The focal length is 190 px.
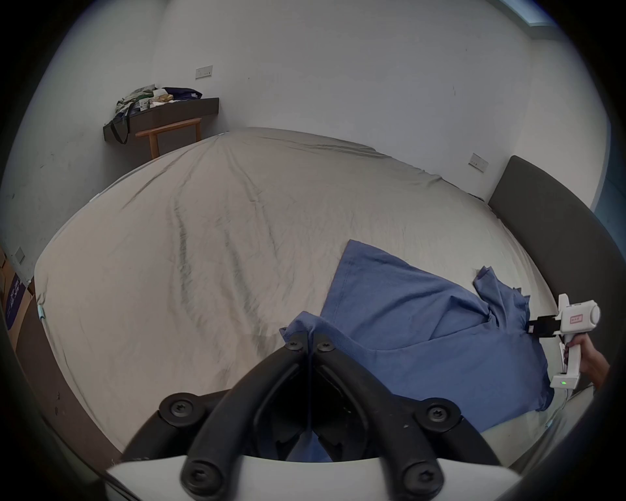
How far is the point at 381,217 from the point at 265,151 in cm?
54.3

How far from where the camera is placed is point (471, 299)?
258 millimetres

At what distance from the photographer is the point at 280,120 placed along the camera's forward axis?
1071 mm

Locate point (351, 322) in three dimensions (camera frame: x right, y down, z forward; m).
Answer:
(0.049, 0.090, 0.224)

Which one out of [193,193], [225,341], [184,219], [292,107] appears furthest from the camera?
[292,107]

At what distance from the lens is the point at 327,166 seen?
63.4cm

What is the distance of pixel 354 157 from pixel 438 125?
0.72 m

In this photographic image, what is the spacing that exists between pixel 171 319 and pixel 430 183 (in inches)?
45.17

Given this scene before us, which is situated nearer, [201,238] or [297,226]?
[201,238]

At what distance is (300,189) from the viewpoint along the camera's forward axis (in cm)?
46.0

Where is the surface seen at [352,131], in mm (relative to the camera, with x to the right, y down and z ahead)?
(256, -791, 1042)

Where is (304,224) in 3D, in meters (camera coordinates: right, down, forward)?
(-0.017, -0.052, 0.354)

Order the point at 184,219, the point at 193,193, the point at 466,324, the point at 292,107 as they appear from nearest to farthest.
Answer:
the point at 466,324 < the point at 184,219 < the point at 193,193 < the point at 292,107

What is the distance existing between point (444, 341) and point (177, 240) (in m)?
0.45

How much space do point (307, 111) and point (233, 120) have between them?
22.78 inches

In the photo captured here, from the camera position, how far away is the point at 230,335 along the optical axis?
0.18 m

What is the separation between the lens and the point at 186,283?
21.7 cm

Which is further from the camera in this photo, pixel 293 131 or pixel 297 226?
pixel 293 131

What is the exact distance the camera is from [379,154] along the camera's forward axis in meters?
1.02

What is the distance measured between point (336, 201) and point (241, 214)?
227 mm

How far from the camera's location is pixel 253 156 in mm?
611

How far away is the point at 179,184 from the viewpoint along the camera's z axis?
39.8cm

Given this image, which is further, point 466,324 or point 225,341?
point 466,324
